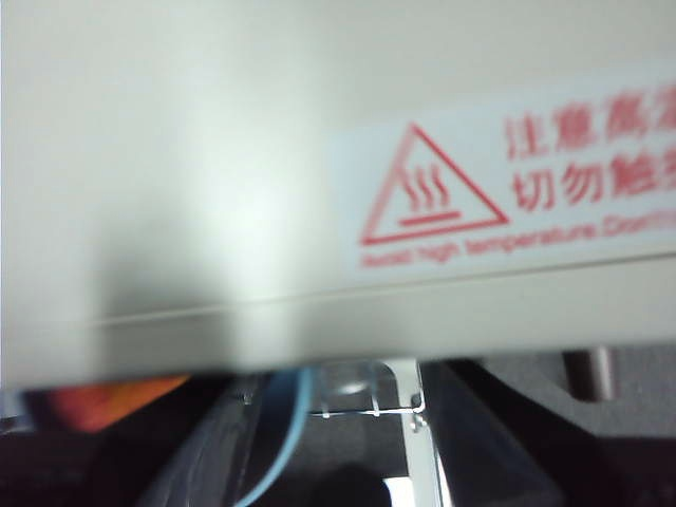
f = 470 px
Is the gap between the fingertips and the red hot-surface warning label smaller than 20 centimetres?
=> yes
